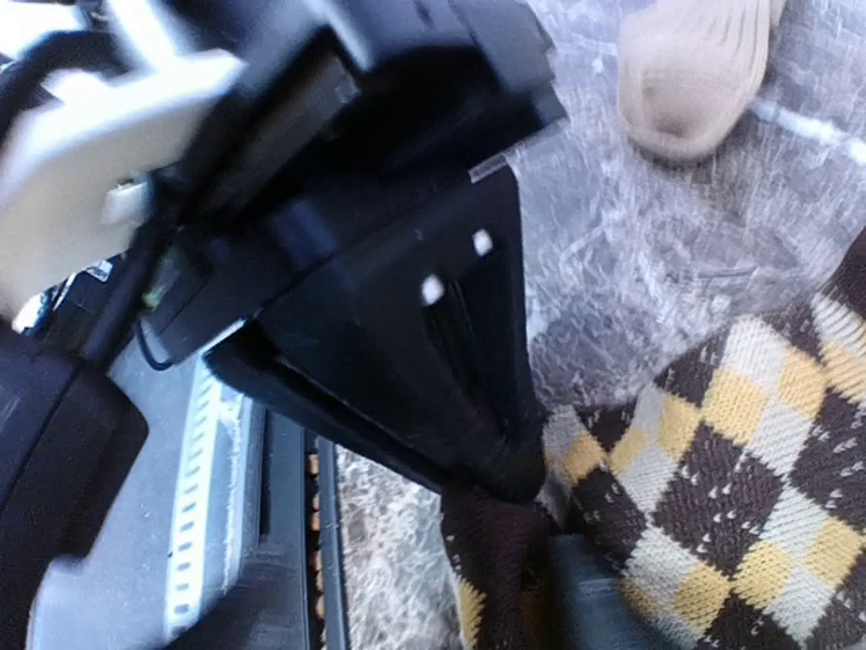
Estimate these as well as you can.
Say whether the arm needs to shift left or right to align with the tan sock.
right
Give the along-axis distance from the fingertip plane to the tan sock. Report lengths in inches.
3.2
